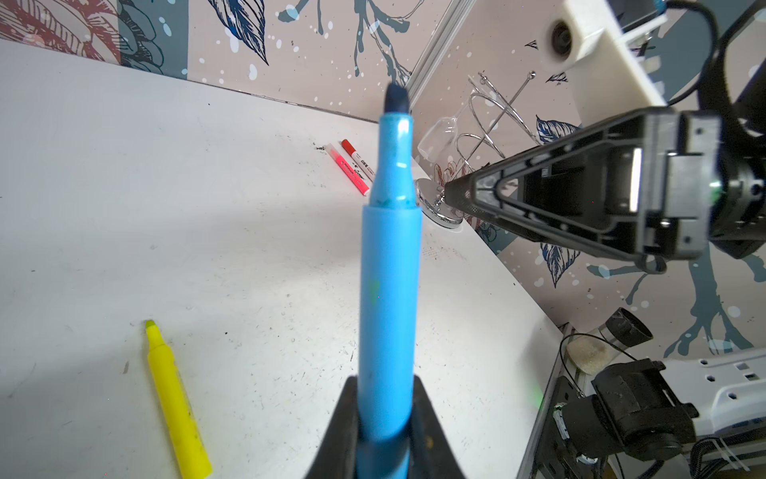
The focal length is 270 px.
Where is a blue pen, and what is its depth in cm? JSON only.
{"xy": [392, 216], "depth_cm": 5.8}
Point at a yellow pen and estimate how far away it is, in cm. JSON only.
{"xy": [192, 460], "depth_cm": 18.0}
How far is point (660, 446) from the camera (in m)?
0.290
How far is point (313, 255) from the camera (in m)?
0.363
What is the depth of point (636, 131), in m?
0.125
